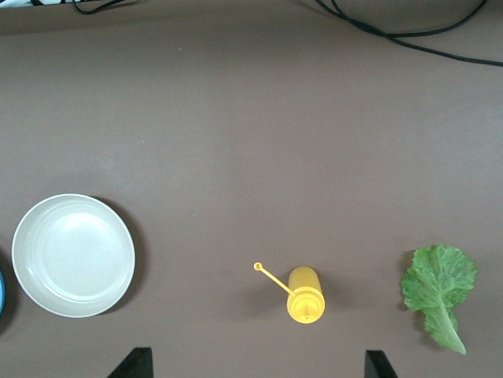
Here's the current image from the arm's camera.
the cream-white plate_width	193 mm
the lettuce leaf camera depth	565 mm
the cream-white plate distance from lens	587 mm
